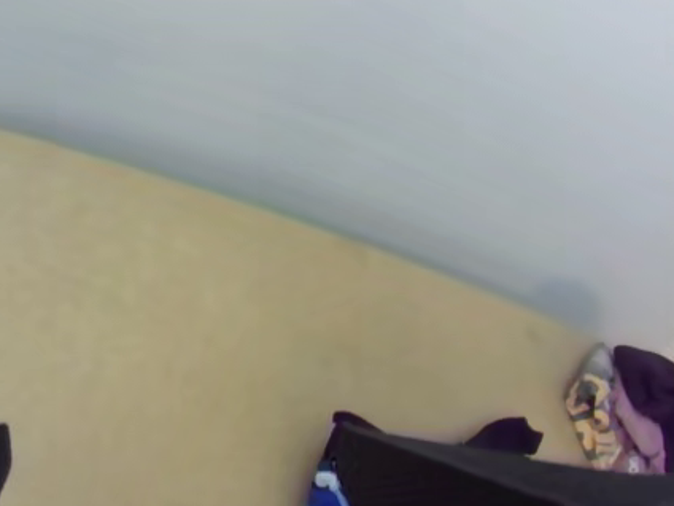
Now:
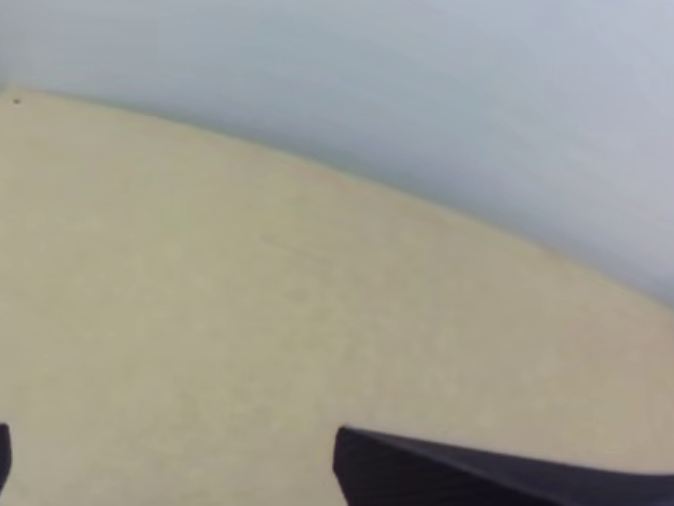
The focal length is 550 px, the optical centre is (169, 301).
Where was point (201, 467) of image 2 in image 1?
out of view
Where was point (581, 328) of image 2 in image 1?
[362, 336]
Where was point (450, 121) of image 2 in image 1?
[250, 124]
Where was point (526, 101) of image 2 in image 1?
[338, 107]
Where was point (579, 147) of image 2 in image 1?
[398, 151]
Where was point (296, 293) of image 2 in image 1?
[52, 325]
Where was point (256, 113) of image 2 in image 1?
[53, 115]
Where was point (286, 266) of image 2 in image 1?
[49, 295]
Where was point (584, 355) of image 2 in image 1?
[355, 367]
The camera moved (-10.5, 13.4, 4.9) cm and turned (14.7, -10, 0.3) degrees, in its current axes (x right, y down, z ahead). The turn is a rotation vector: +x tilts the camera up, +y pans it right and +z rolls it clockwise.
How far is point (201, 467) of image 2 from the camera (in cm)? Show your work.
Same point in image 1: out of view, so can't triangulate
Depth by eye: about 27.2 cm
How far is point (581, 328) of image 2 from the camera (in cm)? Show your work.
Same point in image 1: (362, 336)
Lens distortion: too large to triangulate
Depth by eye: about 40.6 cm
